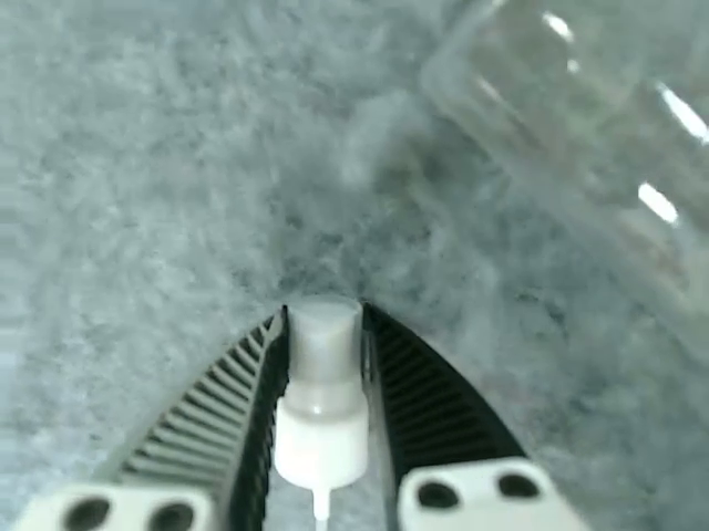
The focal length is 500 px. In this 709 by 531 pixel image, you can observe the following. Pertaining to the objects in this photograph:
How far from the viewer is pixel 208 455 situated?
0.279ft

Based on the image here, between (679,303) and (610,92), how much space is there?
52 millimetres

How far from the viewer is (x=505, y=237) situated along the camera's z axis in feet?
0.373

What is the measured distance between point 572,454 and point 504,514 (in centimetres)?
7.4

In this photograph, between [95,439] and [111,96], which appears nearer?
[111,96]

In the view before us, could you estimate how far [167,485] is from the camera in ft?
0.254

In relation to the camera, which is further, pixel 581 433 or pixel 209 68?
pixel 581 433

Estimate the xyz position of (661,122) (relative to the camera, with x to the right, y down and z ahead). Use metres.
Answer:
(0.064, -0.031, 0.104)

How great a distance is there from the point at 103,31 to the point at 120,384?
8.5 cm

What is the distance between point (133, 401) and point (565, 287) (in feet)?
0.375

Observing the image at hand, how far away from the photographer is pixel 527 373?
12.6cm

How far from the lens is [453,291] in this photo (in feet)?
0.390

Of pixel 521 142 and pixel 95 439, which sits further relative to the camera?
pixel 95 439

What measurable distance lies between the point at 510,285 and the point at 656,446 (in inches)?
2.41

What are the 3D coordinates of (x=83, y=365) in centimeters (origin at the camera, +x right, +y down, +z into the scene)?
(-7.1, 2.5, 13.1)

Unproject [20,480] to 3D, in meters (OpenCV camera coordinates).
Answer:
(-0.098, 0.062, 0.147)

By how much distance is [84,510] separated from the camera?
0.234 feet

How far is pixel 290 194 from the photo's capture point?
11.2 centimetres

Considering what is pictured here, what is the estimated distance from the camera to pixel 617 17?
98 mm

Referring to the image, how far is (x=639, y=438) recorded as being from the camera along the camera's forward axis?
0.427 feet

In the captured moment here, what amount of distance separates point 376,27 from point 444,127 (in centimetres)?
2.4
